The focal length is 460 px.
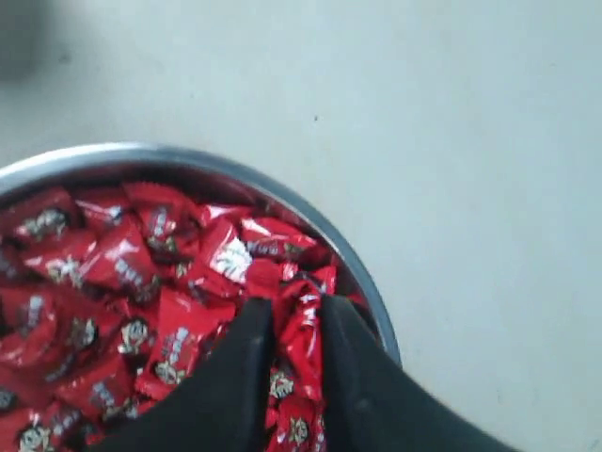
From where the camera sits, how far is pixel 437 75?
271mm

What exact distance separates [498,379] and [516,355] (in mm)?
19

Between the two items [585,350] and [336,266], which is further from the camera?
[585,350]

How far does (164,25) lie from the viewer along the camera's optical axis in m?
0.23

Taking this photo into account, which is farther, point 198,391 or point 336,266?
point 336,266

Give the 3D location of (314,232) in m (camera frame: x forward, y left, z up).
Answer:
(0.209, -0.007, -0.012)

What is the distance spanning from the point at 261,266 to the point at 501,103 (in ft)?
0.60

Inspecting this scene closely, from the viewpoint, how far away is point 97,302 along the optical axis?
0.19m

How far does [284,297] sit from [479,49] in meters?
0.19

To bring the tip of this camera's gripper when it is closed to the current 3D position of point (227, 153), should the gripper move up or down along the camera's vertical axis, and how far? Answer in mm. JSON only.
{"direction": "up", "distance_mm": 58}

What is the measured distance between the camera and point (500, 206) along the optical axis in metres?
0.28

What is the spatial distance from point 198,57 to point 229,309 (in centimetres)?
12.2

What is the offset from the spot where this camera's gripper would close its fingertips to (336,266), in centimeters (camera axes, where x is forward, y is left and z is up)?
(9.6, -1.8, 0.3)

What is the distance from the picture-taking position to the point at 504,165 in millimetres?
284

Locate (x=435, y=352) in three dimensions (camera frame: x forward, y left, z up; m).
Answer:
(0.268, -0.078, -0.084)

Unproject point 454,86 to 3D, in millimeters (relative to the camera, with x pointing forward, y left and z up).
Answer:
(274, -91, 70)

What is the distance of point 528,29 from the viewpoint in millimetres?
291

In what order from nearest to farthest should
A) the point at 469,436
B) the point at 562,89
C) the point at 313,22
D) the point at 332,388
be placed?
the point at 469,436 → the point at 332,388 → the point at 313,22 → the point at 562,89

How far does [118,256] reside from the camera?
20.0cm

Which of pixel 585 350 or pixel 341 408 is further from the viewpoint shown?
pixel 585 350

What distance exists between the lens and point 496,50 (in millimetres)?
283

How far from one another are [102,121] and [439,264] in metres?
0.20

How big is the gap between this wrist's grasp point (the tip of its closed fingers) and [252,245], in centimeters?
9.2

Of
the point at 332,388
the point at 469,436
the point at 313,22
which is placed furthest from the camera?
the point at 313,22

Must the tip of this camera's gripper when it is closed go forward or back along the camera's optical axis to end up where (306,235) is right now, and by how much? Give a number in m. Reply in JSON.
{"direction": "forward", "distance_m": 0.089}

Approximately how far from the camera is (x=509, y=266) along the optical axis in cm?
28.4

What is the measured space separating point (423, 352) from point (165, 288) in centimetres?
15.1
